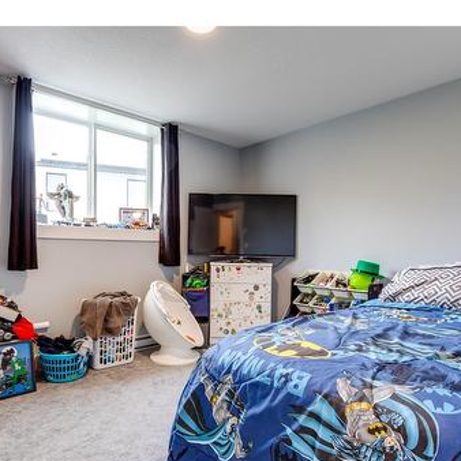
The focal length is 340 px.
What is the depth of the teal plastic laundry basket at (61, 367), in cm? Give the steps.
Edge pixels: (39, 366), (88, 367)
True size ≈ 37.0 cm
Apparent size = √((88 − 39)² + (367 − 366)²) = 49 px
Distance from the camera = focal length × true size / apparent size = 340 × 37.0 / 49 = 256.7 cm
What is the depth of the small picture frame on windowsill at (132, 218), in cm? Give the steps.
Edge pixels: (118, 217), (149, 218)
True size ≈ 32.0 cm
Apparent size = √((149 − 118)² + (218 − 217)²) = 31 px
Distance from the camera = focal length × true size / apparent size = 340 × 32.0 / 31 = 351.0 cm
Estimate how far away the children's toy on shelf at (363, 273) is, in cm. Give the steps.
Edge pixels: (349, 276), (379, 276)
True size ≈ 27.0 cm
Apparent size = 379 − 349 = 30 px
Distance from the camera = focal length × true size / apparent size = 340 × 27.0 / 30 = 306.0 cm
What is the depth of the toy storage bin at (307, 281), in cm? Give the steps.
Edge pixels: (294, 288), (318, 271)
True size ≈ 30.6 cm
Apparent size = √((318 − 294)² + (288 − 271)²) = 29 px
Distance from the camera = focal length × true size / apparent size = 340 × 30.6 / 29 = 358.8 cm
